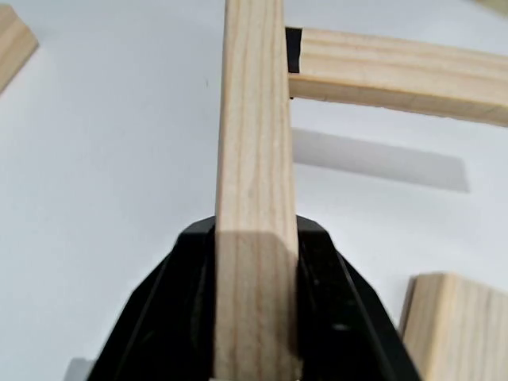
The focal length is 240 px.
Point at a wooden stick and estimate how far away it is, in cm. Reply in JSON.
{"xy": [256, 250], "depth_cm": 6.9}
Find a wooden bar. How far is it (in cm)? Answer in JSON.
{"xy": [18, 41], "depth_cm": 14.2}
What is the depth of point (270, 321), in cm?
6.3
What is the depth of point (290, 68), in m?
0.102
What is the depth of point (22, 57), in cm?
14.7
